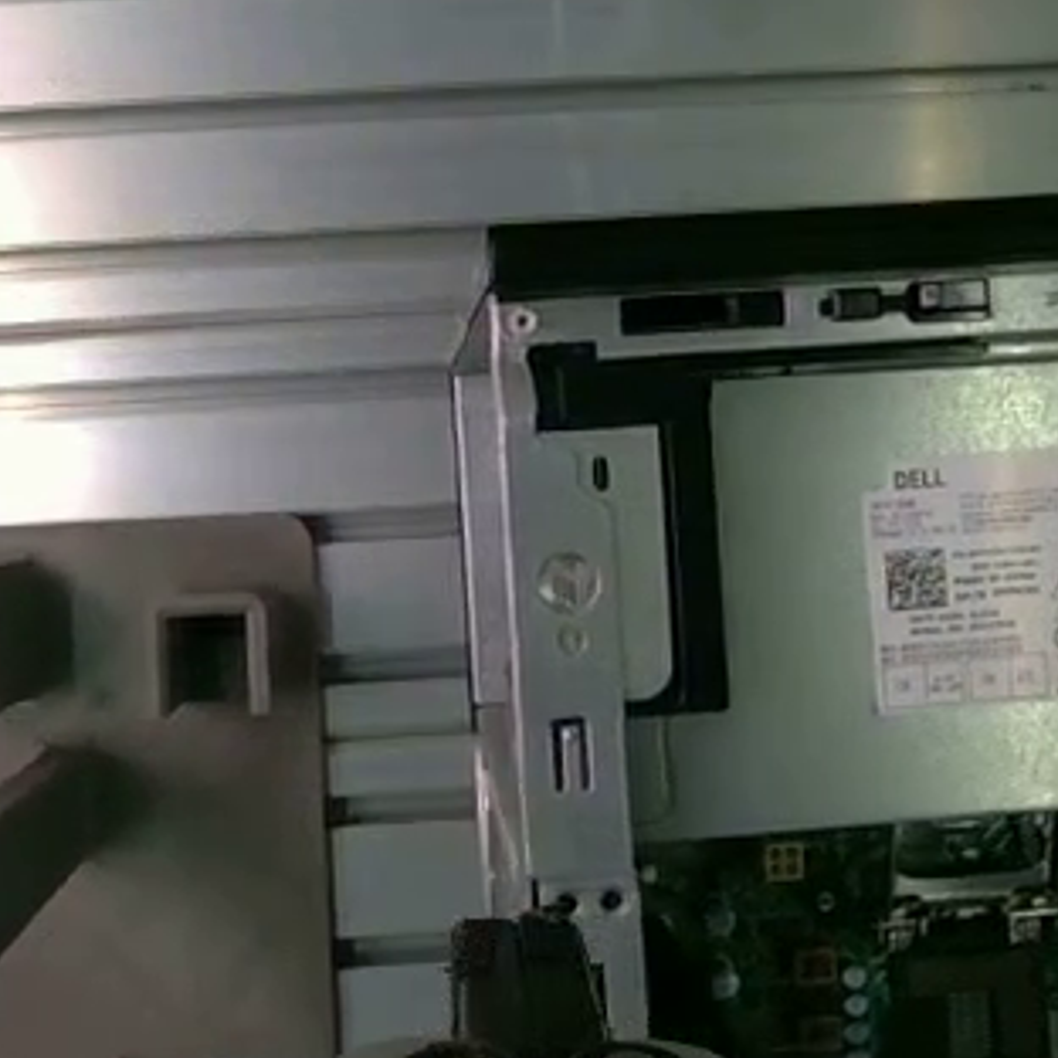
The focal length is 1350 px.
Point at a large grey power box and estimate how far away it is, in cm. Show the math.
Pixel: (1046, 574)
Edge pixels: (991, 354), (1027, 807)
Span in the image = √((1027 - 991)² + (807 - 354)²) = 454 px
Physical span ≈ 7.7 cm
Depth = focal length × physical span / span in the image = 1350 × 7.7 / 454 = 22.9 cm
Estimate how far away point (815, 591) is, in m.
0.224
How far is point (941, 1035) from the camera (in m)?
0.361
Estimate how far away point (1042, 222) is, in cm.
21.5
